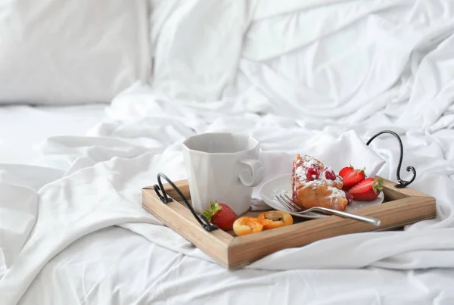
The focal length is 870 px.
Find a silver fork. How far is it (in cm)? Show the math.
Position in the image: (300, 211)
Edge pixels: (276, 198), (380, 222)
Span in pixels = sqrt((380 - 276)^2 + (222 - 198)^2) = 107 px
True span: about 13.1 cm
Depth = focal length * true span / span in pixels = 870 * 13.1 / 107 = 106.5 cm
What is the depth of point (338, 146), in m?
1.24
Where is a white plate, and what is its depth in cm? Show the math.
Position in the image: (287, 188)
Edge pixels: (259, 191), (380, 203)
Span in pixels = sqrt((380 - 259)^2 + (203 - 191)^2) = 122 px
True span: about 15.8 cm
Depth = focal length * true span / span in pixels = 870 * 15.8 / 122 = 112.7 cm
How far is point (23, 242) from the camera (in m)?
1.06
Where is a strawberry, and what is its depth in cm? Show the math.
Position in the image: (221, 216)
Edge pixels: (205, 210), (232, 223)
Span in pixels = sqrt((232 - 205)^2 + (223 - 210)^2) = 30 px
True span: about 3.5 cm
Depth = focal length * true span / span in pixels = 870 * 3.5 / 30 = 101.5 cm
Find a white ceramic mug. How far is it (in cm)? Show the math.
Position in the image: (222, 169)
Edge pixels: (203, 134), (244, 211)
Span in pixels = sqrt((244 - 203)^2 + (211 - 134)^2) = 87 px
True span: about 10.6 cm
Depth = focal length * true span / span in pixels = 870 * 10.6 / 87 = 106.0 cm
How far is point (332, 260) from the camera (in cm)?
95.2
